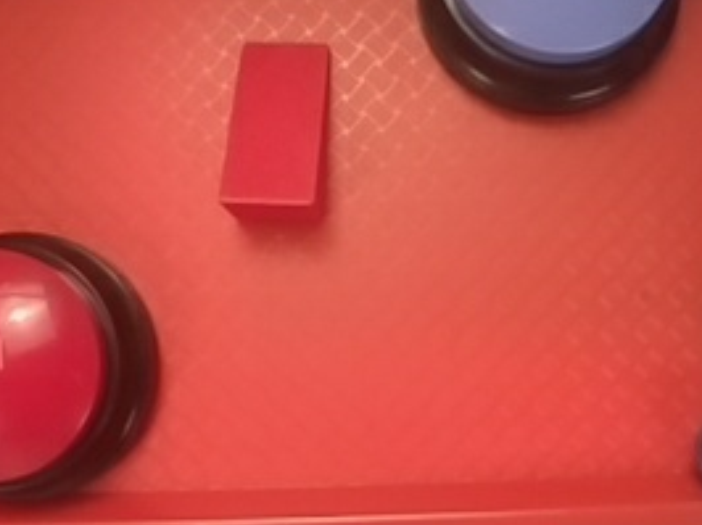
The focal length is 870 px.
1. Which way should the red button at (1, 365) slide to reach the farther side edge of the photo, right or left?
right
2. Suppose the image were accidentally flipped horizontally. Would the red button at (1, 365) then show up to the left or right of the small matte red wedge block at (278, 127)?
right
